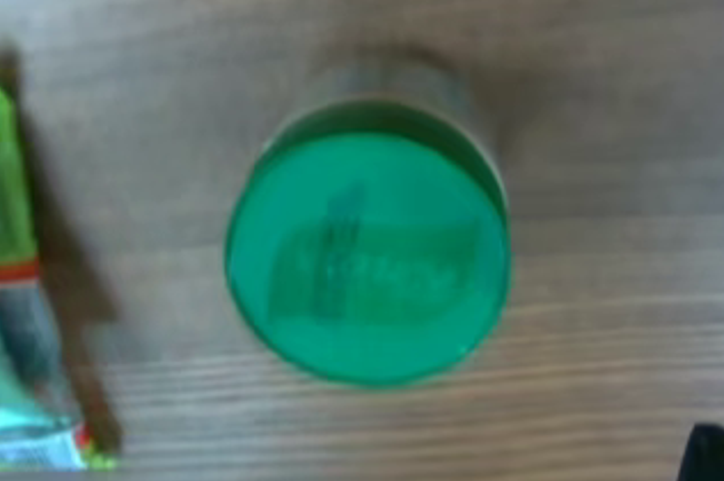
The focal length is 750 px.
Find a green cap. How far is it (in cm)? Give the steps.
Pixel: (365, 241)
Edge pixels: (227, 243), (507, 243)
Apparent span = 507 - 227 = 280 px
Physical span ≈ 6.1 cm
Distance = focal length * physical span / apparent span = 750 * 6.1 / 280 = 16.3 cm
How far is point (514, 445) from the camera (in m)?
0.281
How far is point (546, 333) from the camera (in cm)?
26.1
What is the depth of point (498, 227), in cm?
15.7
